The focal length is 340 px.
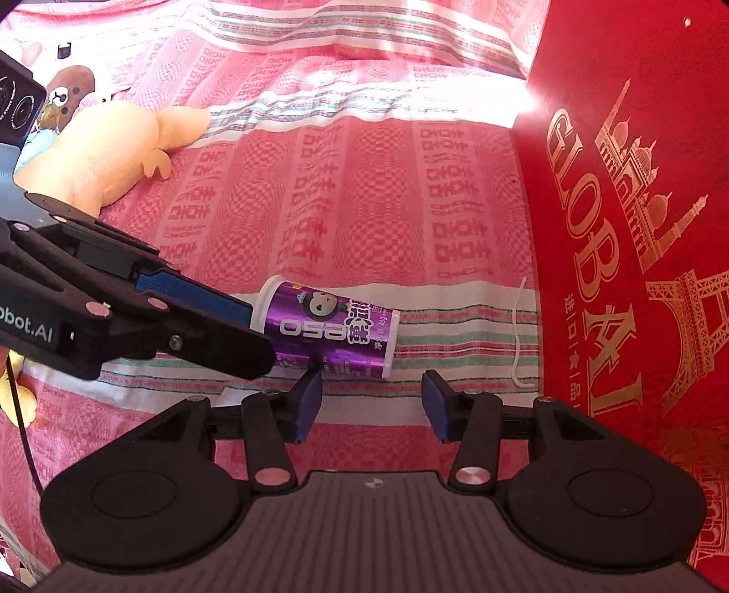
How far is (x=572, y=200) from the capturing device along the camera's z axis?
6.38 inches

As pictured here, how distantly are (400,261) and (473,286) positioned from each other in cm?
4.8

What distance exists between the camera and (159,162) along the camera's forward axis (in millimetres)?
252

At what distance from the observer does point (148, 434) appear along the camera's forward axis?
6.3cm

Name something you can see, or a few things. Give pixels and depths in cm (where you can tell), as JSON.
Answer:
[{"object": "pink-and-white woven bedspread", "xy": [365, 191], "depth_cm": 24.2}, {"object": "brown bear-faced soft toy", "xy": [69, 91]}, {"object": "purple cup", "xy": [325, 330], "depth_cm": 13.0}, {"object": "tall red cardboard box", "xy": [638, 273], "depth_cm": 10.3}, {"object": "pale yellow plush toy", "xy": [105, 150], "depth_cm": 20.8}]

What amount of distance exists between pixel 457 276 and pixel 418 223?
47 mm

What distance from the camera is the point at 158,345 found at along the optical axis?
8.8cm

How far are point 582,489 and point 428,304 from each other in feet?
0.515

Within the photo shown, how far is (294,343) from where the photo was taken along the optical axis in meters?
0.130

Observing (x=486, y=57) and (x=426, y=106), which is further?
(x=486, y=57)

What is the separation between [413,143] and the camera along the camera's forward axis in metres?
0.267

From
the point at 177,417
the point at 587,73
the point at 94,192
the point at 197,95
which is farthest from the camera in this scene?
the point at 197,95

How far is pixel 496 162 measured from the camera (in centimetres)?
25.3

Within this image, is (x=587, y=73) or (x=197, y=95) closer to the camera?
(x=587, y=73)

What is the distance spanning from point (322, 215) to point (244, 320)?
0.104 meters

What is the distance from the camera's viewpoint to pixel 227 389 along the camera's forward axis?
7.16 inches

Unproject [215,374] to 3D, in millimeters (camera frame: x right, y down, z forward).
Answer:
(-97, 47, 188)

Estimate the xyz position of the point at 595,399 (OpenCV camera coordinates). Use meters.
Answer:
(0.096, 0.045, 0.120)
